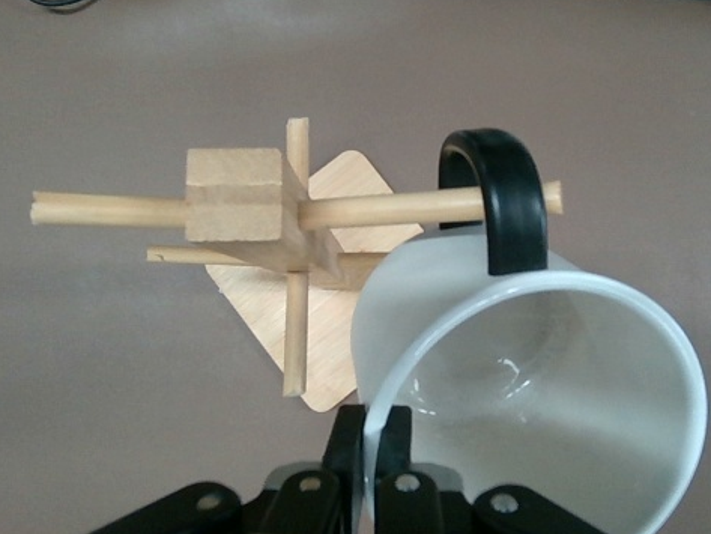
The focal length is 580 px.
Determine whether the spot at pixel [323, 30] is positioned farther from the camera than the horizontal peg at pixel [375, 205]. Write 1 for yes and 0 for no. 1
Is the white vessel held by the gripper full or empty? Empty
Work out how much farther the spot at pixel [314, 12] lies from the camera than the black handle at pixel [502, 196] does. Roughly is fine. Roughly 0.37 m
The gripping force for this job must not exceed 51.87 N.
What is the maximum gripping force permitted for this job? The maximum permitted gripping force is 51.87 N.
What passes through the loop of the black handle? A wooden peg of the stand passes through the loop of the black handle.
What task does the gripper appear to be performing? Hanging a mug on a wooden rack or removing it
